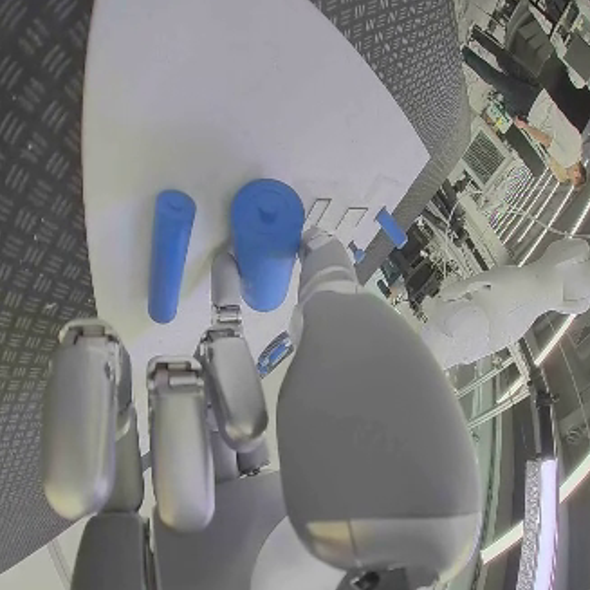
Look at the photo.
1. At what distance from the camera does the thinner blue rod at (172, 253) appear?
I'd say 8.1 cm.
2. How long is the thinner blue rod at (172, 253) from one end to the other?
It's about 5.0 cm long.
